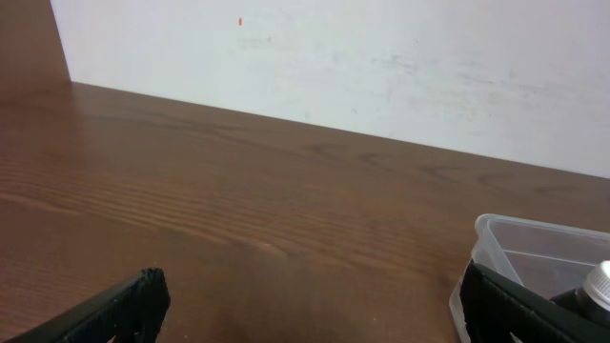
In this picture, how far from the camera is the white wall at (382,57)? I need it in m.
0.526 meters.
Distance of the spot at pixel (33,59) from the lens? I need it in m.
0.548 meters.
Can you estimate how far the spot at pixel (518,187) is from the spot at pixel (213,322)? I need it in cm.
52.5 centimeters.
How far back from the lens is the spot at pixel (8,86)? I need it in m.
0.524 meters.
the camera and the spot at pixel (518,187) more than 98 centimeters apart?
No.
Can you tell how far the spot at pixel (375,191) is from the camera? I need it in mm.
451 millimeters.
